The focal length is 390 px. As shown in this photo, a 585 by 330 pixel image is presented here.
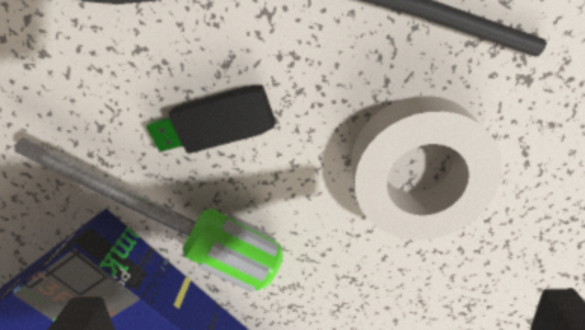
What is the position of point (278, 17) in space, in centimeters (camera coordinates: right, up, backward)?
(-0.4, 5.3, -14.4)

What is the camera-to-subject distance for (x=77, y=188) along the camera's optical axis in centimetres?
18.4

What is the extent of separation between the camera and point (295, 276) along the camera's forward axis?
0.656ft

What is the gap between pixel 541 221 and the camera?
6.90 inches

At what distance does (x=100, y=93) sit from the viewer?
16.3 centimetres

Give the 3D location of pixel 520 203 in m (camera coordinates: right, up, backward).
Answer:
(0.106, -0.018, -0.172)

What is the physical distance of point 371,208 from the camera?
0.511 feet

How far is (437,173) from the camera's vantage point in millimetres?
168

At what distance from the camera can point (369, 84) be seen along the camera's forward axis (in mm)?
153

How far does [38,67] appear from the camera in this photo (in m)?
0.160
